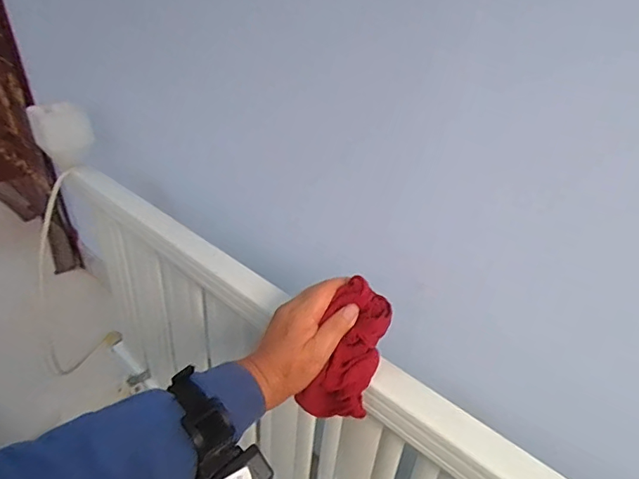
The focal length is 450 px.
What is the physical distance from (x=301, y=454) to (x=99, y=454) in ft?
1.177

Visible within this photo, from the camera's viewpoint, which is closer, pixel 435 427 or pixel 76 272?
pixel 435 427

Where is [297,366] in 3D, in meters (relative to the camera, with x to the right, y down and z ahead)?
(-0.020, 0.113, 0.399)

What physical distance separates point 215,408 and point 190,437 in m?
0.028

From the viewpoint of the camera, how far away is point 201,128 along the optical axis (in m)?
1.159

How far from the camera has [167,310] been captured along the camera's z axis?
0.737 metres

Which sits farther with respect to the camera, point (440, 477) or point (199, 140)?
point (199, 140)

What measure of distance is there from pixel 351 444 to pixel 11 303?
1073 mm

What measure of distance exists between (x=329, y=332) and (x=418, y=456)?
158mm

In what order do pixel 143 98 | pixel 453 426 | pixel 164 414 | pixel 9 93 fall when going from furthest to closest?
pixel 9 93, pixel 143 98, pixel 453 426, pixel 164 414

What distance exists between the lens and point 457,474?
409 millimetres

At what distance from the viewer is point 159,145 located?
3.401ft

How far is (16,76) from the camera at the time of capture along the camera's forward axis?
49.93 inches

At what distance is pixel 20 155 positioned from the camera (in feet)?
5.029

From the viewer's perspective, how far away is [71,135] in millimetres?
801

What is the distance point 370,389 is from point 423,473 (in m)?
0.107

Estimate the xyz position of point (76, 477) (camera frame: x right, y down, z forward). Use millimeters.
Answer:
(-154, 151, 285)

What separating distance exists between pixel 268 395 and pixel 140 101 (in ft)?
2.648

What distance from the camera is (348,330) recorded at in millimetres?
425

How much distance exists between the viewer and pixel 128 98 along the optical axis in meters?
0.945

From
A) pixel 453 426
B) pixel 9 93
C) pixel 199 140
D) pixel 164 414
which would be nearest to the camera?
pixel 164 414

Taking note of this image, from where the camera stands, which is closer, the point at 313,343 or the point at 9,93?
the point at 313,343

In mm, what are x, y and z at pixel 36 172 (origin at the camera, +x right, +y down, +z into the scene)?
(-898, -213, 1426)
